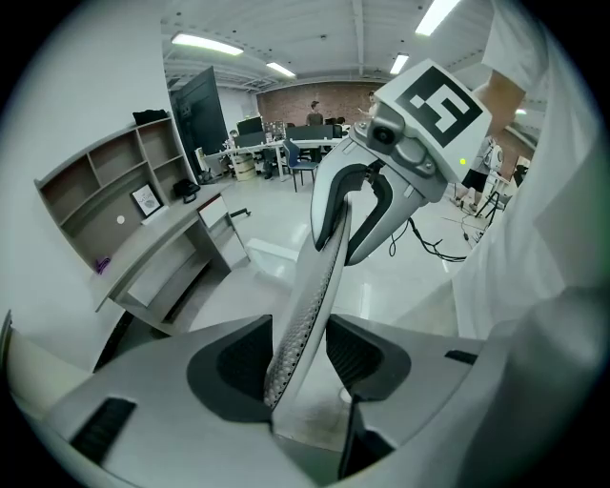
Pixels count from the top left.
[request] Tell me if the spot at pixel (x=312, y=335) is beyond 2 inches from the camera. Reply YES or NO.
[reply] YES
[request] What is the depth value of the spot at pixel (x=335, y=242)?
[reply] 5.0 inches
[request] camera to the spot at pixel (x=364, y=200) distance pls
[reply] 75.6 inches
[request] What's the camera's distance to the spot at pixel (x=331, y=316)?
[reply] 4.1 inches
[request] If you measured straight from the spot at pixel (x=403, y=169) to the spot at pixel (x=335, y=242) with a ruler, what would you get?
[reply] 3.7 inches
[request] checking depth order, the spot at pixel (x=243, y=171) or the spot at pixel (x=408, y=272) nearer the camera?
[reply] the spot at pixel (x=408, y=272)
[request] Please report the distance between the lens and the spot at pixel (x=403, y=169).
[reply] 4.1 inches
